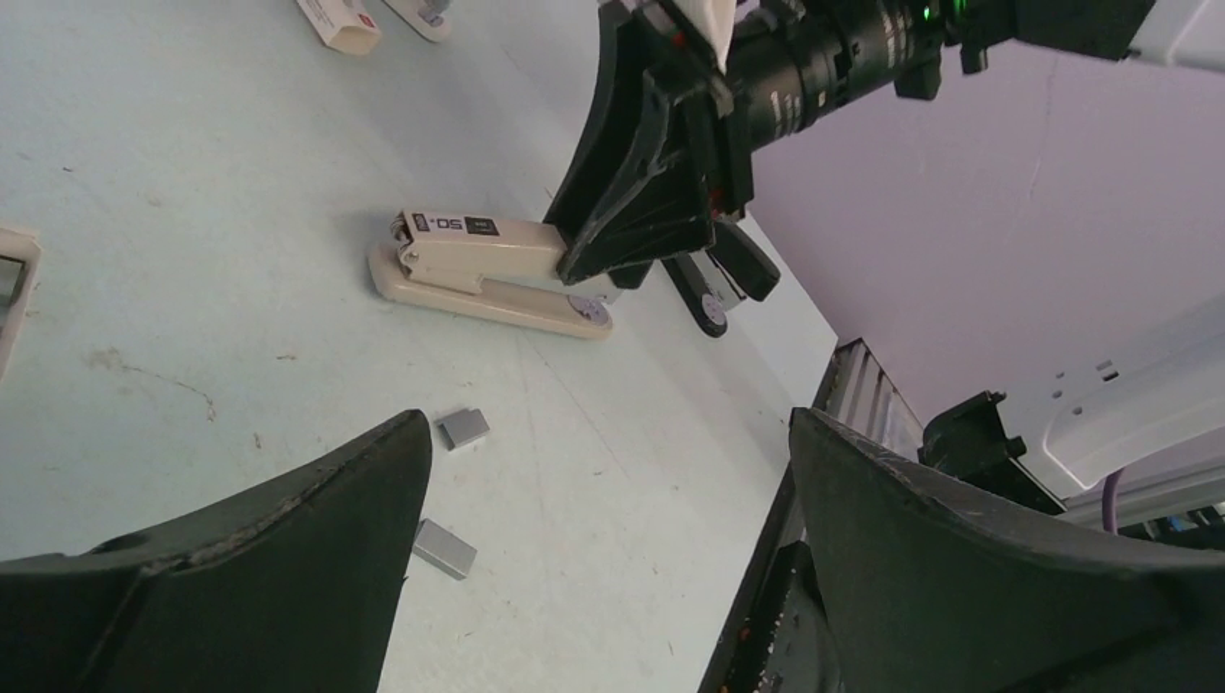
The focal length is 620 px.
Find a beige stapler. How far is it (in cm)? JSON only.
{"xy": [465, 266], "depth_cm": 29.4}
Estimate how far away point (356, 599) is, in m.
0.10
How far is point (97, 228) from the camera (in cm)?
21.8
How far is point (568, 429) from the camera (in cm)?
33.6
